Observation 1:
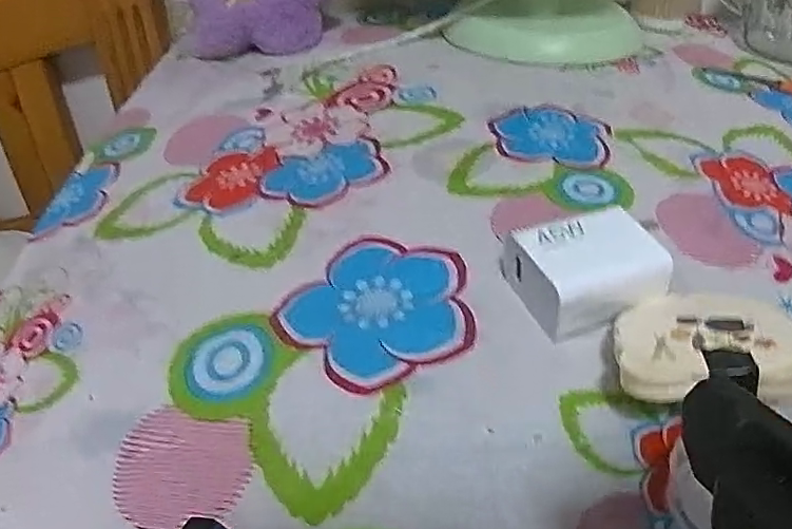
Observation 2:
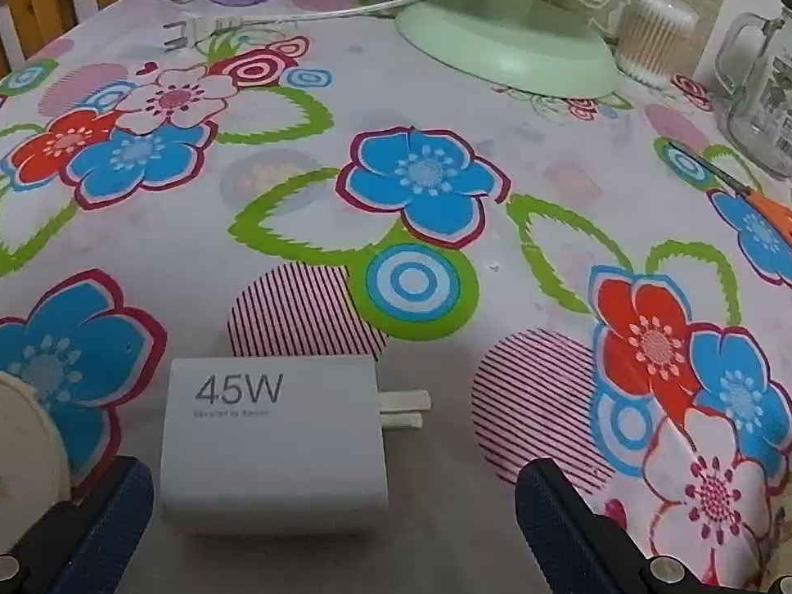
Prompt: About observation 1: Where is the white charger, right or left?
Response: right

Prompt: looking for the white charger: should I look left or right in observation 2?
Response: left

